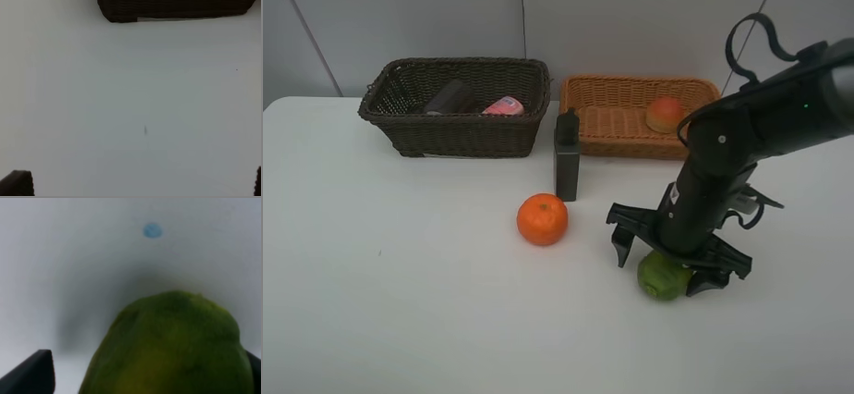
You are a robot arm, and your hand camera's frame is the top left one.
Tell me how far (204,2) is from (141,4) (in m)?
0.097

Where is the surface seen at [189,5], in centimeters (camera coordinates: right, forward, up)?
(9.2, 52.1, 14.2)

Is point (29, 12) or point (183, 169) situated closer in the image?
point (183, 169)

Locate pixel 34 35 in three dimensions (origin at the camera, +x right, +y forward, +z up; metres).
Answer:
(-0.146, 0.517, 0.095)

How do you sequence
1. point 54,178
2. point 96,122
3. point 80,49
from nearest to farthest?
point 54,178, point 96,122, point 80,49

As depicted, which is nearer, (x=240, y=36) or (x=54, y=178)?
(x=54, y=178)

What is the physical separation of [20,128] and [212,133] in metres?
0.241

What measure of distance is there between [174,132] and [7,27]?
0.305 metres

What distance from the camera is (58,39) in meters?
0.514

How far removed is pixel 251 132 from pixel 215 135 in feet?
0.156

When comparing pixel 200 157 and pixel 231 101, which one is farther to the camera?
pixel 231 101

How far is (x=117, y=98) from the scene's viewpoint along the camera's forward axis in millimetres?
456

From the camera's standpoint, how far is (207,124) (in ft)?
1.434

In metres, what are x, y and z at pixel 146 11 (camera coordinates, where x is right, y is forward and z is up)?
(0.024, 0.522, 0.134)

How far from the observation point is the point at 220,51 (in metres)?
0.512

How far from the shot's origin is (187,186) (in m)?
0.388

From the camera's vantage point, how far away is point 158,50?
1.673 ft

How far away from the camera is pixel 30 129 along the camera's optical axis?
0.424 metres

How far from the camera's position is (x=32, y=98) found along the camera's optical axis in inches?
17.78

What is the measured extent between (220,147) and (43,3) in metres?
0.362

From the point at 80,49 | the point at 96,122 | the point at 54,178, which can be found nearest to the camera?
the point at 54,178

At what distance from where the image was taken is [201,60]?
500 mm

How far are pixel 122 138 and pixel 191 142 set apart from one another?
0.281 ft
